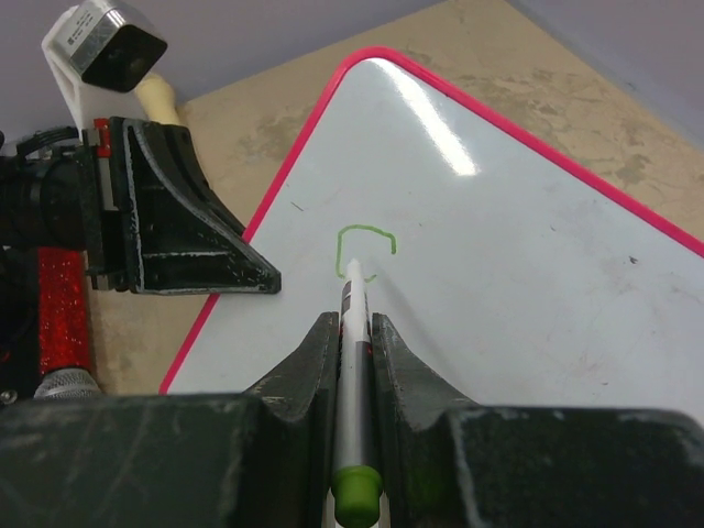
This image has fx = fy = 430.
Operator: Estimate the camera's range to the surface at (125, 23). Measure in centimeters.
Robot: The picture puts the surface at (125, 23) at a depth of 21.7 centimeters.
Operator: Estimate the camera's range to the surface at (524, 410). Measure in centimeters.
Robot: The picture puts the surface at (524, 410) at a depth of 3.5 centimeters.
Operator: Estimate the camera's range to the surface at (649, 309). Measure in centimeters.
Robot: The picture puts the surface at (649, 309) at a depth of 23.1 centimeters.
Operator: Estimate the camera's range to the surface at (139, 139). Measure in centimeters.
Robot: The picture puts the surface at (139, 139) at a depth of 23.3 centimeters.
Operator: Estimate the camera's range to the surface at (615, 217). Measure in centimeters.
Robot: The picture puts the surface at (615, 217) at a depth of 22.4 centimeters.
